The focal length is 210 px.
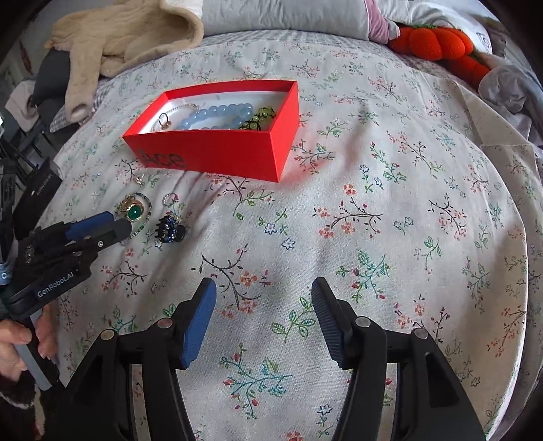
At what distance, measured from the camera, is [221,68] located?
0.347 meters

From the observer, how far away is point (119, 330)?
13.0 centimetres

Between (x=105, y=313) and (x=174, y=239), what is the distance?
0.101 meters

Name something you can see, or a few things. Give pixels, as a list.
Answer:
- beige blanket (129, 34)

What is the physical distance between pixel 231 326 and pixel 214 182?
0.128m

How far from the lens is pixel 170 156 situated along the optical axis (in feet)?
0.637

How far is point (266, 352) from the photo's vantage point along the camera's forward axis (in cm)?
11.6

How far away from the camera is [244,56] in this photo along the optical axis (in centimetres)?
33.1

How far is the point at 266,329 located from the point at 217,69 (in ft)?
1.590

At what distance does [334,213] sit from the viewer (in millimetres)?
163

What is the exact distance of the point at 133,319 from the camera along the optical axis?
0.137 metres

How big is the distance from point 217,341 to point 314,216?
11.8 cm

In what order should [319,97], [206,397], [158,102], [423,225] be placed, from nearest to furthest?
[206,397], [423,225], [158,102], [319,97]

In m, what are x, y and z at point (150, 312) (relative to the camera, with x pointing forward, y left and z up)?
(0.134, 0.089, -0.064)

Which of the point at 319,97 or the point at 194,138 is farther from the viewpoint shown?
the point at 319,97

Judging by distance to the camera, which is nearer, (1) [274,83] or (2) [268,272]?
(2) [268,272]

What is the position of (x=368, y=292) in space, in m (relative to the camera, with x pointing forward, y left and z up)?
(0.132, -0.074, -0.046)

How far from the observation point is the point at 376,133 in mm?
199
